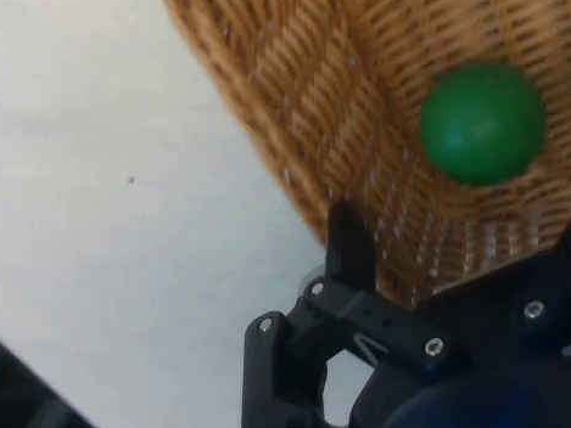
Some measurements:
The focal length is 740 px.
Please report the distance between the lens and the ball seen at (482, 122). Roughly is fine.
approx. 10 inches

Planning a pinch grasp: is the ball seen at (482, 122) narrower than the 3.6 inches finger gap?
yes

